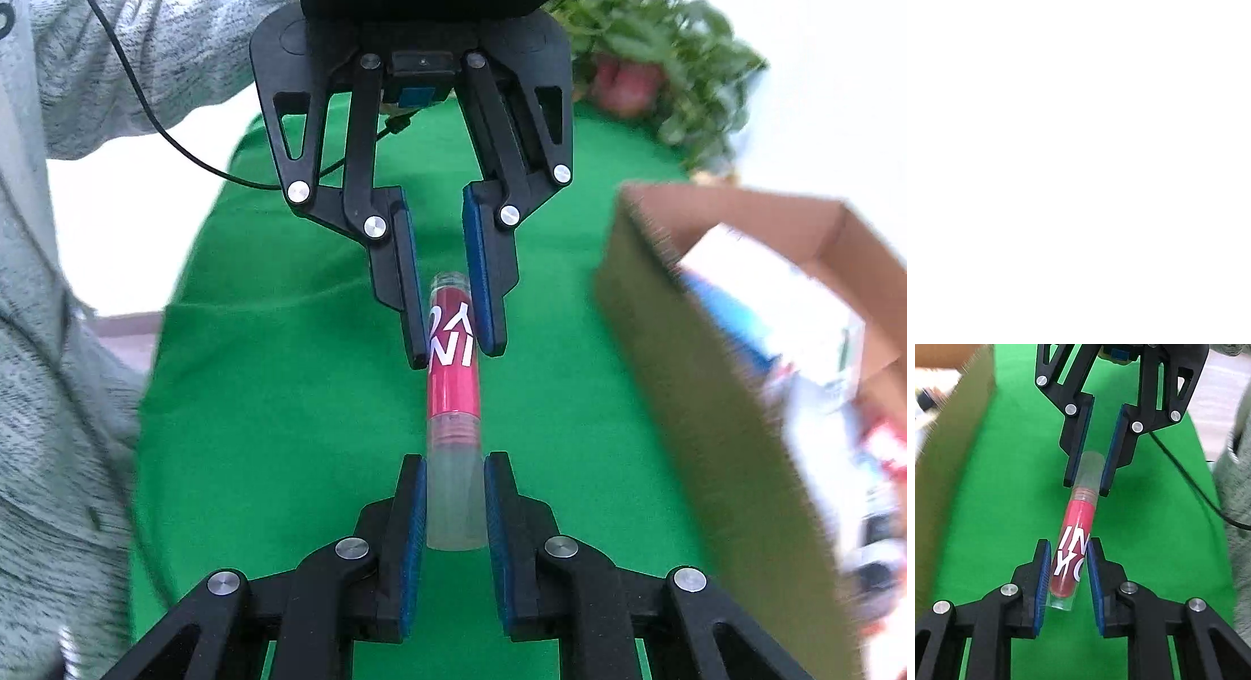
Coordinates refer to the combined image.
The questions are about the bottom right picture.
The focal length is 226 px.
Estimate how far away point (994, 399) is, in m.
0.309
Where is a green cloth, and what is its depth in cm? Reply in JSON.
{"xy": [1009, 462], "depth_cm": 24.9}
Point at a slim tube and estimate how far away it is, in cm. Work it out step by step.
Location: (1076, 521)
Endpoints: (1061, 526), (1089, 533)
Size in the image = √((1089 − 1061)² + (533 − 526)²) = 29 px
True size ≈ 1.8 cm
Depth = focal length × true size ÷ size in the image = 226 × 1.8 ÷ 29 = 14.0 cm
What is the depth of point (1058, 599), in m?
0.116
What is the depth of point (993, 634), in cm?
5.4
